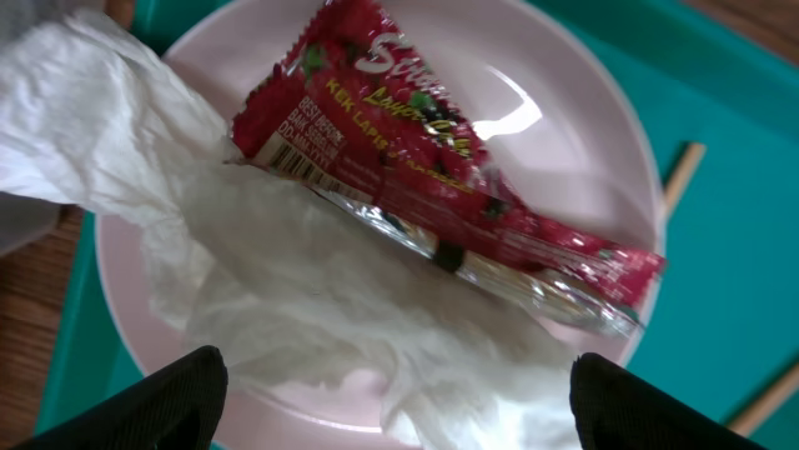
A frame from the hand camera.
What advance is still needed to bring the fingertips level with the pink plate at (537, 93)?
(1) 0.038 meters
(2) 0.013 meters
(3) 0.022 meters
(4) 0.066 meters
4
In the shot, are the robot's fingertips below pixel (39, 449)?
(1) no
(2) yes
1
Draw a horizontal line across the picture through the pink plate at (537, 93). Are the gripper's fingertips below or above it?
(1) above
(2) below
2
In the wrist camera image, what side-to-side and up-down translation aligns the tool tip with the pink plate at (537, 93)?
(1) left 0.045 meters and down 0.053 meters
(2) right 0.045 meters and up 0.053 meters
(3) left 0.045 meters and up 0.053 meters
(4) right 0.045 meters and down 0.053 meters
2
